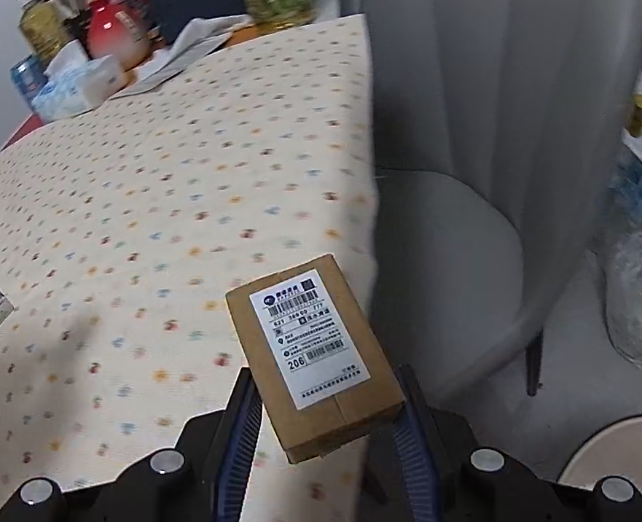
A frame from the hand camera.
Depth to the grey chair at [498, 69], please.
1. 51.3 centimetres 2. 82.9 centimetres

1. 51.3 centimetres

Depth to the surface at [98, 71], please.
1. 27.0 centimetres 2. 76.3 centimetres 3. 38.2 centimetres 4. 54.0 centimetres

4. 54.0 centimetres

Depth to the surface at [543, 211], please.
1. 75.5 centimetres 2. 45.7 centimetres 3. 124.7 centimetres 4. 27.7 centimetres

2. 45.7 centimetres

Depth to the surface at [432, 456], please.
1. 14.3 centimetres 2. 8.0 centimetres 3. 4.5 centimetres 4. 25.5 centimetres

2. 8.0 centimetres

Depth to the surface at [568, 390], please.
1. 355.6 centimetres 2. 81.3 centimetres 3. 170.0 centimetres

2. 81.3 centimetres

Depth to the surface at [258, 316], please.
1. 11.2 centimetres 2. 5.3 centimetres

1. 11.2 centimetres

